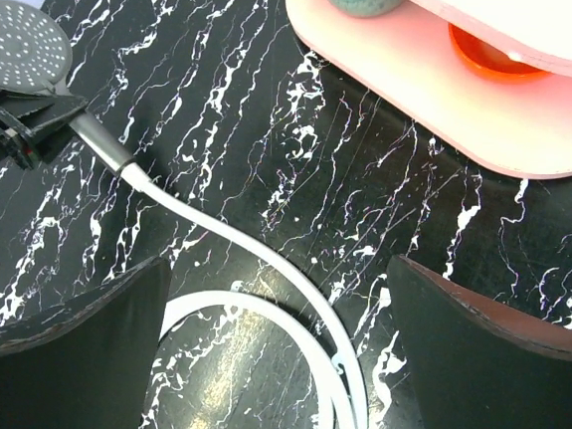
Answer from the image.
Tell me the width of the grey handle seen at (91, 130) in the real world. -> Around 27 millimetres.
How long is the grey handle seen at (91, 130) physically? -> Around 81 millimetres.
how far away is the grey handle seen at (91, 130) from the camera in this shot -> Around 444 millimetres.
